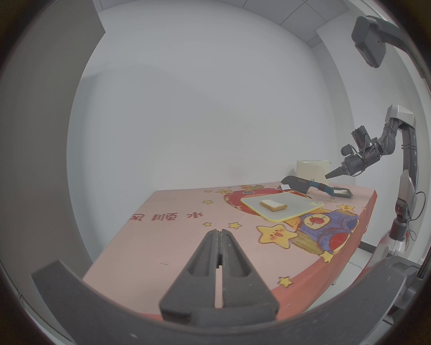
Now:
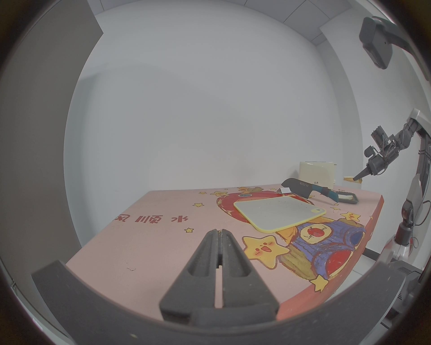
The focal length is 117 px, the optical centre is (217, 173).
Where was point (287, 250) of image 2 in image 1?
[296, 234]
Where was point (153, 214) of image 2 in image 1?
[168, 212]
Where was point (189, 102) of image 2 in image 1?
[192, 104]
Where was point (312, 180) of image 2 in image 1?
[309, 177]
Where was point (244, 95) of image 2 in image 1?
[244, 97]
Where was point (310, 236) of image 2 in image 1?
[312, 223]
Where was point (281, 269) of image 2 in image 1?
[294, 248]
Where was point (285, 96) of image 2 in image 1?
[283, 98]
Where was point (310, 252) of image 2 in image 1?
[315, 235]
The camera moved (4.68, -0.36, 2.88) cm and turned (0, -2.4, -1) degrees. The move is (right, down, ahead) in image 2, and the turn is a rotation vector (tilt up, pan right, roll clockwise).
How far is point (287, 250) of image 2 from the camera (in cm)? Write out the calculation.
In image 1: (296, 234)
Lens distortion: too large to triangulate
Depth by eye ≈ 16.1 cm
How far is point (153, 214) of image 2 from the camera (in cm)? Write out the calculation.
In image 1: (168, 212)
Lens distortion: too large to triangulate
Depth by eye ≈ 30.2 cm
